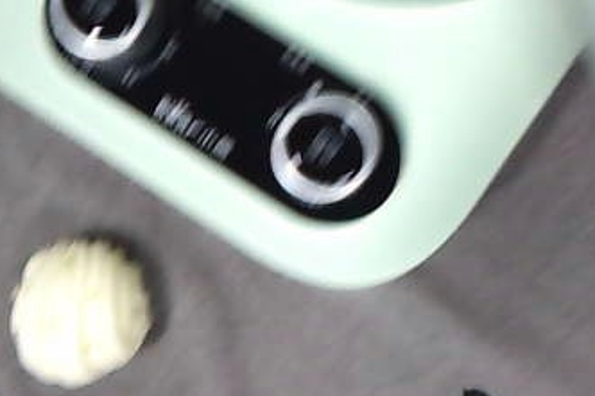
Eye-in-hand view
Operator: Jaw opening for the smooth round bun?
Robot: ~53 millimetres
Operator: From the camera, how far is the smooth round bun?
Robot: ~305 millimetres
